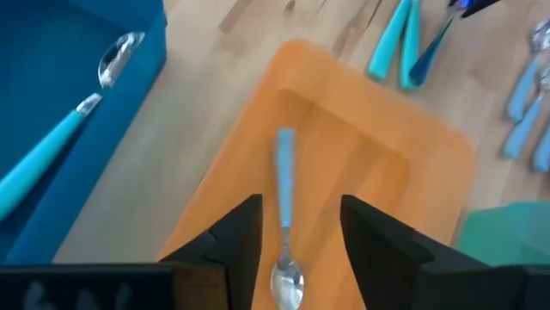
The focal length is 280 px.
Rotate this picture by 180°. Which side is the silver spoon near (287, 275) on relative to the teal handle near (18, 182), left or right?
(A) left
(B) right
(A)
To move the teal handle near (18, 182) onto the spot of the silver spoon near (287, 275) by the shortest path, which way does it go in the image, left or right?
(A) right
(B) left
(A)
